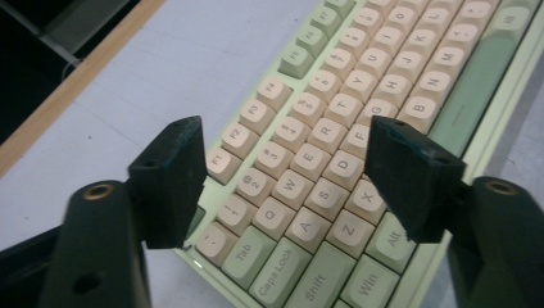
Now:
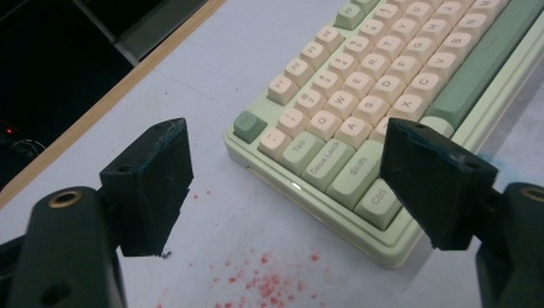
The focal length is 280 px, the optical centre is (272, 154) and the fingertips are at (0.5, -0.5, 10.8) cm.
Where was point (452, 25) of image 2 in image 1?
[411, 83]
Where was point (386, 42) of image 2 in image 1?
[340, 104]
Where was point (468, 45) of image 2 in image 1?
[432, 115]
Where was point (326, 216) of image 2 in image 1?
out of view
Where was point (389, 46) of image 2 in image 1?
[344, 109]
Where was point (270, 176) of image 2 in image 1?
[213, 287]
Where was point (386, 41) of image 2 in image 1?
[340, 102]
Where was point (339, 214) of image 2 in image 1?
out of view
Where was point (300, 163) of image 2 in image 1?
[245, 279]
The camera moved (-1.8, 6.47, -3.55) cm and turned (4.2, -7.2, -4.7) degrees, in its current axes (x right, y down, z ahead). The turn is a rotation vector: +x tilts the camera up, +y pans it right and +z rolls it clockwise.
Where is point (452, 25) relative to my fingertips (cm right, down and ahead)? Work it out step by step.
Match in image 1: (411, 83)
Lens distortion: small
With the camera's turn undone = (411, 83) rotated by (-4.2, 7.2, 4.7) degrees = (460, 114)
Disparity in y = 114 − 25 = 89 px
Pixels from centre = 114 − 154 = -40 px
Depth = (focal length × move down − pixels from centre × move ahead) / disparity = (280 × 6.47 − (-40) × (-3.55)) / 89 = (1811.6 − 142) / 89 = 1669.6 / 89 = 18.8 cm
Right of the camera ≈ 12.2 cm
Down from the camera ≈ -8.8 cm
From the fingertips = (right, down, depth) − fingertips = (12.2, -8.8, 18.8) − (0.5, -0.5, 10.8) = (11.7, -8.3, 8.0) cm
Is that point where the fingertips would close? no
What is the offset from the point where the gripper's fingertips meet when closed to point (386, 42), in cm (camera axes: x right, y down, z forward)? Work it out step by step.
Match in image 1: (340, 104)
Lens distortion: small
With the camera's turn undone = (340, 104) rotated by (-4.2, 7.2, 4.7) degrees = (381, 131)
Disparity in y = 131 − 42 = 89 px
Pixels from centre = 131 − 154 = -23 px
Depth = (focal length × move down − pixels from centre × move ahead) / disparity = (280 × 6.47 − (-23) × (-3.55)) / 89 = (1811.6 − 81.65) / 89 = 1729.95 / 89 = 19.4 cm
Right of the camera = (x − centre x) × depth / focal length = (386 − 272) × 19.4 / 280 = 7.9 cm
Down from the camera = (y − centre y) × depth / focal length = (42 − 154) × 19.4 / 280 = -7.8 cm
From the fingertips = (right, down, depth) − fingertips = (7.9, -7.8, 19.4) − (0.5, -0.5, 10.8) = (7.4, -7.3, 8.6) cm
Is that point where the fingertips would close? no
